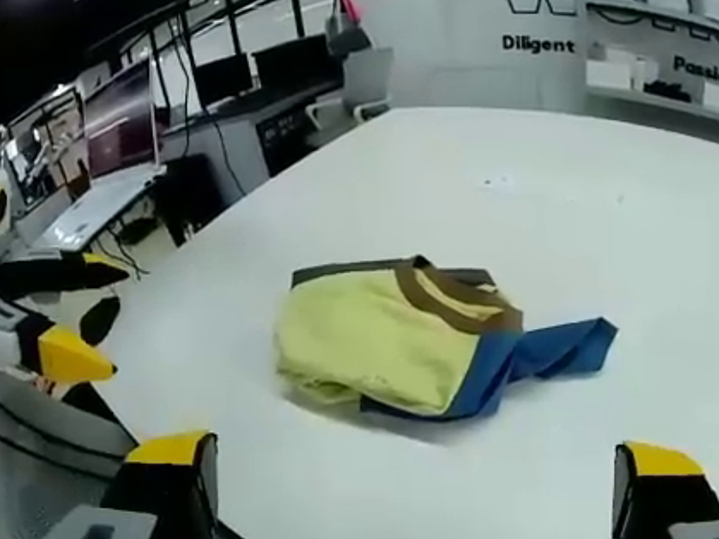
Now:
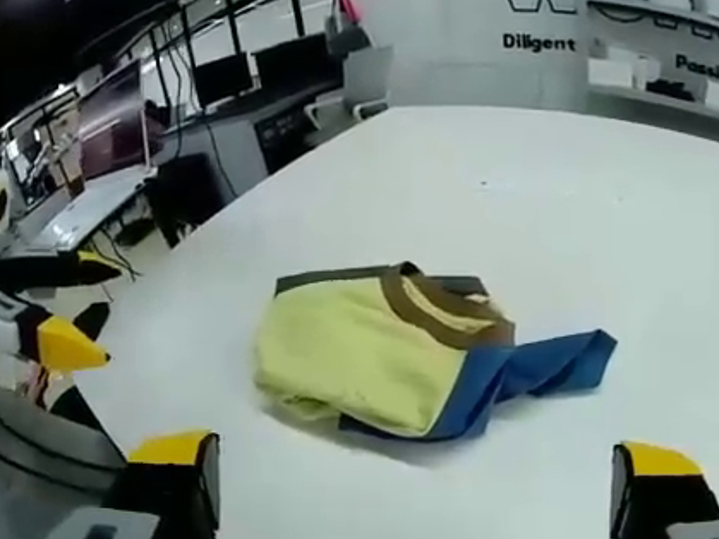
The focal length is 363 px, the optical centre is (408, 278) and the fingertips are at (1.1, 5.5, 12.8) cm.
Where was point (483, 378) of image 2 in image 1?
[494, 362]
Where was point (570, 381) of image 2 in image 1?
[573, 365]
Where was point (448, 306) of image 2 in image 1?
[460, 295]
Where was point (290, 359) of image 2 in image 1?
[313, 345]
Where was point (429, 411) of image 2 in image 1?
[447, 391]
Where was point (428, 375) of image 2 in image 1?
[444, 358]
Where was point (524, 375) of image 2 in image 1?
[531, 359]
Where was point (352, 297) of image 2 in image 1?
[369, 288]
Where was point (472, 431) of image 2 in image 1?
[485, 411]
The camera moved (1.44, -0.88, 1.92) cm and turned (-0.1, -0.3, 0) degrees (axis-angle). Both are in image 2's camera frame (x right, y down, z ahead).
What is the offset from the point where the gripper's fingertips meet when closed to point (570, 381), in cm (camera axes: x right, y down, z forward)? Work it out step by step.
In image 1: (573, 365)
Lens distortion: too large to triangulate
Depth by eye ≈ 26.1 cm
Right of the camera ≈ 12.9 cm
Down from the camera ≈ 8.2 cm
Offset = (right, down, depth) - fingertips = (12.9, 8.2, 26.1) - (1.1, 5.5, 12.8) = (11.8, 2.7, 13.3) cm
Is that point where the fingertips would close? no
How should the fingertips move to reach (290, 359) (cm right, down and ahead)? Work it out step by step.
In image 1: (313, 345)
Lens distortion: too large to triangulate
Depth by eye ≈ 27.2 cm
Right of the camera ≈ -9.4 cm
Down from the camera ≈ 6.4 cm
Offset = (right, down, depth) - fingertips = (-9.4, 6.4, 27.2) - (1.1, 5.5, 12.8) = (-10.5, 0.9, 14.4) cm
Is that point where the fingertips would close? no
